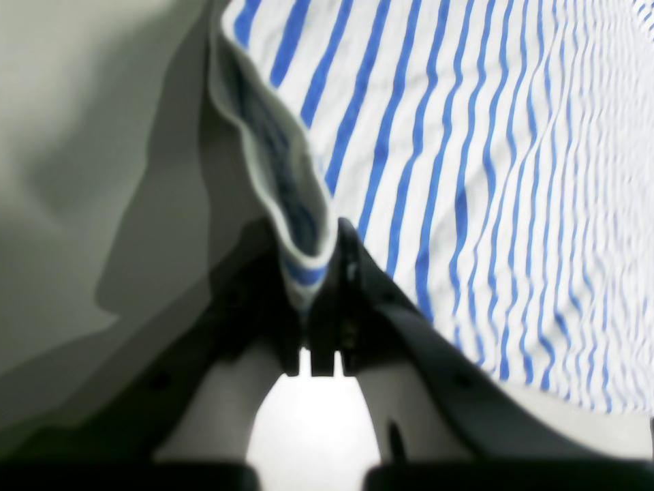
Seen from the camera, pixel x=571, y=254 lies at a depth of 0.250 metres.
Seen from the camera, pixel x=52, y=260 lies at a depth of 0.092 metres.
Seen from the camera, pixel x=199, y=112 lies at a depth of 0.114 metres.
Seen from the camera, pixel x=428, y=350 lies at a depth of 0.069 metres.
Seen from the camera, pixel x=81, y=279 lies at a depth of 0.095 metres.
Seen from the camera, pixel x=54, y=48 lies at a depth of 0.093 metres.
